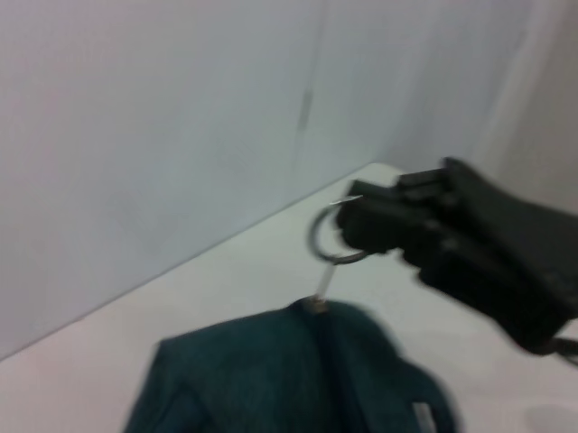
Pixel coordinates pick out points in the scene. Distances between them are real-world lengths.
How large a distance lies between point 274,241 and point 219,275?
0.086 metres

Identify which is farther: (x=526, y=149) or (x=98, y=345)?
(x=526, y=149)

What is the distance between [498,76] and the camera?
102.1 centimetres

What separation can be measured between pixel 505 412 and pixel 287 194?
12.06 inches

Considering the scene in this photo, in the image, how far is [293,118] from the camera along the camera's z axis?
0.542 metres

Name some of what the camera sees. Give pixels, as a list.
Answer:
- blue bag (289, 374)
- zipper ring (327, 244)

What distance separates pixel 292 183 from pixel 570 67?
3.054ft

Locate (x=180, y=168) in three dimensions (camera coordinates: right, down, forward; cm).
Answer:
(-8.3, -4.1, 44.1)

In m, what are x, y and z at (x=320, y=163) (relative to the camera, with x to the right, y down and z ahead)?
(0.043, -0.065, 0.642)

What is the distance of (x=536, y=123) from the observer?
1288 millimetres

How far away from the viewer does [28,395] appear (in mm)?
368

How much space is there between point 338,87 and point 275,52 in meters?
0.133

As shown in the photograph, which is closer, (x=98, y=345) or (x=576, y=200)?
(x=98, y=345)

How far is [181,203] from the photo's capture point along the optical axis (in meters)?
0.465

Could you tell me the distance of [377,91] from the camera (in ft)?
2.181

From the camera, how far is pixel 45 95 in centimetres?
31.5

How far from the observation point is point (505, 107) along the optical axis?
1.182m

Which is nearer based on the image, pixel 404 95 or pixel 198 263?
pixel 198 263
